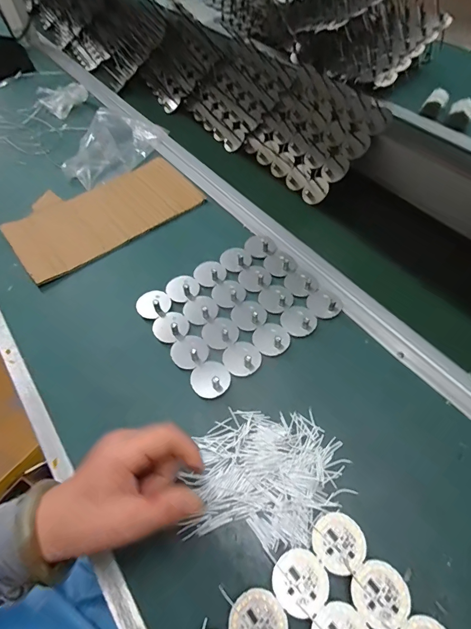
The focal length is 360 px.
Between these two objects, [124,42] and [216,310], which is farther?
[124,42]

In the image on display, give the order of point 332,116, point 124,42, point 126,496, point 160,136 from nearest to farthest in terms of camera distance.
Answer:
1. point 126,496
2. point 332,116
3. point 160,136
4. point 124,42

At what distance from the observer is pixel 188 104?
2.639ft

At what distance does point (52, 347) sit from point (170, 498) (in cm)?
35.5

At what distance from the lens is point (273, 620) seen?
11.22 inches

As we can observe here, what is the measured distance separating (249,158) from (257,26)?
70.6 centimetres

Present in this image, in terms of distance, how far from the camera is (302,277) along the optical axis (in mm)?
505

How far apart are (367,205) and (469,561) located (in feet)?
1.531

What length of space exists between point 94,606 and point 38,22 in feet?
5.181

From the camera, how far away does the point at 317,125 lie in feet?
2.060

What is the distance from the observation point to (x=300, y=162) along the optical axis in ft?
2.093

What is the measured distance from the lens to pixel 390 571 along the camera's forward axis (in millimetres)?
301

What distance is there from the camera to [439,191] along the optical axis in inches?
20.49

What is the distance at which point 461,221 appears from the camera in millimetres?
505

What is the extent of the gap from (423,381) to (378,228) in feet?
0.849

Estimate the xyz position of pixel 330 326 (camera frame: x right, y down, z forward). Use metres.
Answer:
(0.121, 0.016, 0.460)

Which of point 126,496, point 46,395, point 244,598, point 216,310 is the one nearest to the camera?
point 126,496

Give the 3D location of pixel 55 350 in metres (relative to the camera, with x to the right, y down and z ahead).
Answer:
(-0.264, 0.053, 0.534)

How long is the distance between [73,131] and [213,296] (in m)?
0.557

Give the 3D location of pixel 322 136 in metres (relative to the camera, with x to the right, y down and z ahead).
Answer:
(0.148, -0.303, 0.619)

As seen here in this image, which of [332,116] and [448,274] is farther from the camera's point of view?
[332,116]

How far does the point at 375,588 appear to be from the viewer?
0.295 meters
